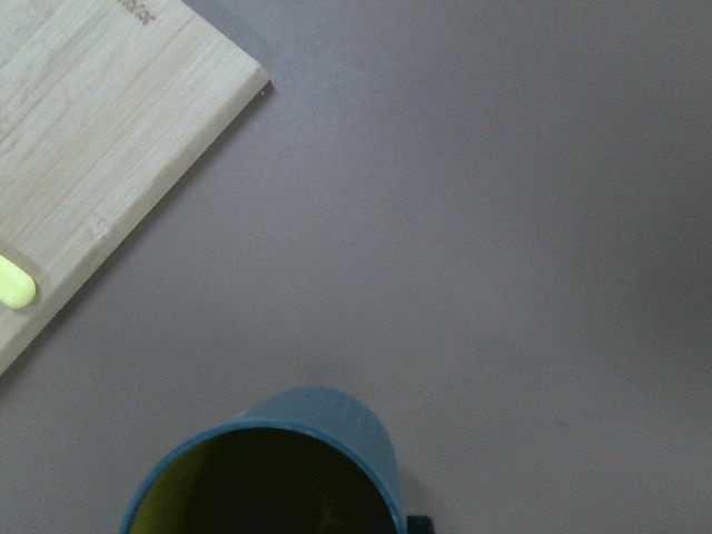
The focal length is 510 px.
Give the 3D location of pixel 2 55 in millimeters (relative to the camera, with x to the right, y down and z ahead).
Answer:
(-247, -146, 355)

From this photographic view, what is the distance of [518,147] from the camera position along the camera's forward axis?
0.300 m

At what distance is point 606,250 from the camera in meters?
0.282

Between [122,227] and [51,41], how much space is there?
0.480 ft

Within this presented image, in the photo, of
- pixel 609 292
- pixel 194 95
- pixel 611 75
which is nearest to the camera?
pixel 609 292

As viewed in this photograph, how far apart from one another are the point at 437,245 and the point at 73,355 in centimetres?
23.7

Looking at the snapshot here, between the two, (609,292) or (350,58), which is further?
(350,58)

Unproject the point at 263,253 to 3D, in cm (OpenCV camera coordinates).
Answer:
(-5.8, -0.8, 31.5)

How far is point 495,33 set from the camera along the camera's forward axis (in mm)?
315

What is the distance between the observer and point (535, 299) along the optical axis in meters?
0.284

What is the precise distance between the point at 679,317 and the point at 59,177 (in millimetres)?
374

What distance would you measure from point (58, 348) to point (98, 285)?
0.047m

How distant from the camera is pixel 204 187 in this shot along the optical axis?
0.329m

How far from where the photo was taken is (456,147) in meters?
0.306

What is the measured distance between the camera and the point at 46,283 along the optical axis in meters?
0.316

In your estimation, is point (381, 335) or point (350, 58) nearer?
point (381, 335)

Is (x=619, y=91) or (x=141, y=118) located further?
(x=141, y=118)

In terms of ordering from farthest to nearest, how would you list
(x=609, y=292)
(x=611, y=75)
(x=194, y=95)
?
(x=194, y=95) → (x=611, y=75) → (x=609, y=292)

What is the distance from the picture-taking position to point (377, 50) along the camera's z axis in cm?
32.6

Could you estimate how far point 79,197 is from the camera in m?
0.324

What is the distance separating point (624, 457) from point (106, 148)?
0.349 m

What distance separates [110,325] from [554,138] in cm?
29.2

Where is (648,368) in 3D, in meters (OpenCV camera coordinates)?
(0.152, 0.054, 0.268)
